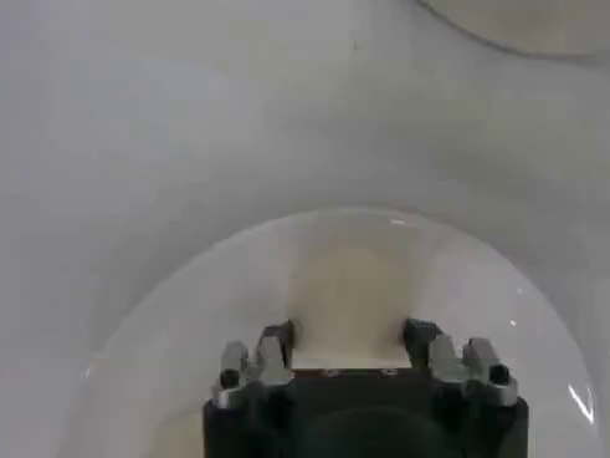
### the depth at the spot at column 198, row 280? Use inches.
8.6 in

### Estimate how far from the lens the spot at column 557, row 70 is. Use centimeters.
26.6 cm

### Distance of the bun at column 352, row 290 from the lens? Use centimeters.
23.1 cm

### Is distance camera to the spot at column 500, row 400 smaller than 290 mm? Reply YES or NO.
YES

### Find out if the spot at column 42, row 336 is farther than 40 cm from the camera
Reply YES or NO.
NO

